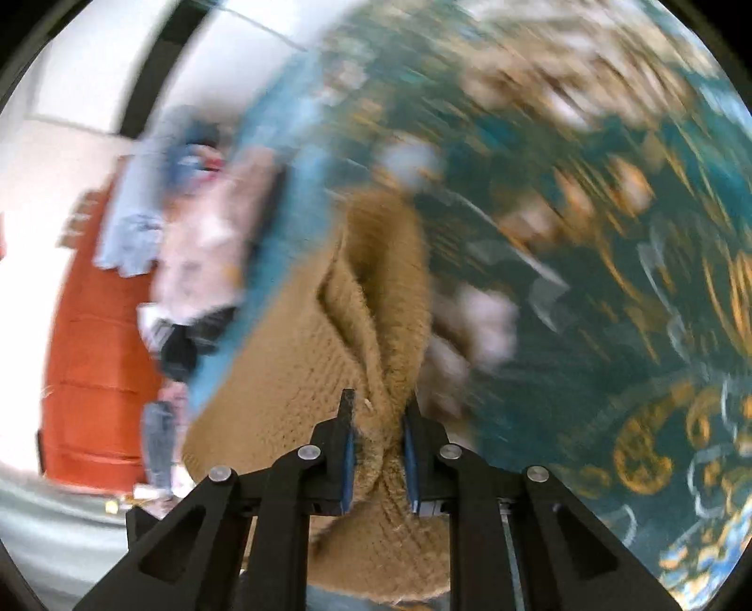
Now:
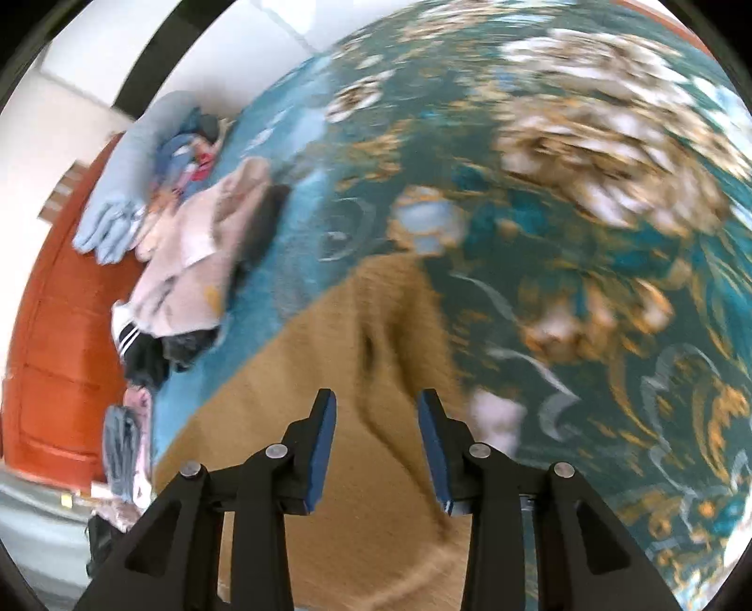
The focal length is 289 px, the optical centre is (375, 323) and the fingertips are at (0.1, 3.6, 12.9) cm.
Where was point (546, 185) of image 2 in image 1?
[514, 111]
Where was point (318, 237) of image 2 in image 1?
[319, 201]
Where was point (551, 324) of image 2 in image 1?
[532, 223]
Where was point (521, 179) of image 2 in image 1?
[491, 111]
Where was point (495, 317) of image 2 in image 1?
[479, 228]
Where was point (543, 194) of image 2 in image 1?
[512, 118]
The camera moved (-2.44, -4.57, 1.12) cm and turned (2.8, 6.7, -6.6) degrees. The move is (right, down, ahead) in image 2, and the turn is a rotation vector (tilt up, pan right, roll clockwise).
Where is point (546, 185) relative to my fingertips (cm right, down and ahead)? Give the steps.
Match in image 1: (514, 111)
Lens distortion: too large to triangulate
Depth by eye: about 18.2 cm
Right of the camera: about 13.7 cm
Down from the camera: about -11.0 cm
From the fingertips = (right, down, depth) - fingertips = (13.7, -11.0, 18.2) - (0.1, 3.6, 12.9) = (13.6, -14.6, 5.3) cm
Between the fingers? no
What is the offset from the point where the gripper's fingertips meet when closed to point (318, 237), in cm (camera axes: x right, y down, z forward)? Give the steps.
Match in image 1: (319, 201)
Lens distortion: too large to triangulate
Depth by eye: about 32.7 cm
Right of the camera: about -6.7 cm
Down from the camera: about -10.2 cm
From the fingertips = (right, down, depth) - fingertips = (-6.7, -10.2, 32.7) - (0.1, 3.6, 12.9) = (-6.8, -13.8, 19.8) cm
Between the fingers? no
